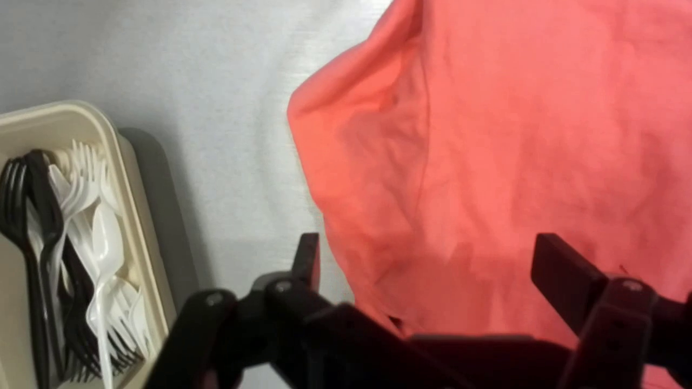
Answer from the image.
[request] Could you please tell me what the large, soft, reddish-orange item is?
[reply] A piece of fabric
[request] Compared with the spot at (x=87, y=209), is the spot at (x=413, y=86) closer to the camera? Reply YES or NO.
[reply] YES
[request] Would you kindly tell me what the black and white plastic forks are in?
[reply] A cream-colored container
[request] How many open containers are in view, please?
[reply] There is one open container.
